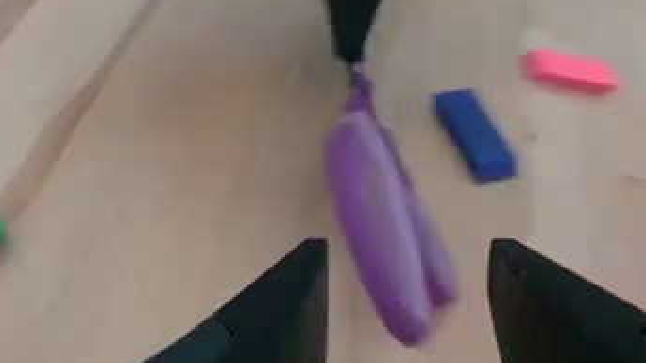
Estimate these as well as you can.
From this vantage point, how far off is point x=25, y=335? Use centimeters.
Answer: 18.6cm
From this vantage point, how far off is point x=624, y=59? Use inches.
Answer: 13.6in
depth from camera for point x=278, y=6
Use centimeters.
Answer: 30.8cm
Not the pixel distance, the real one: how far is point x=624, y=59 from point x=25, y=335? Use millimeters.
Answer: 329mm
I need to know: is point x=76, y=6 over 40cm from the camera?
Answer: nope
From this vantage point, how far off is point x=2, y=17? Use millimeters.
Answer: 263mm
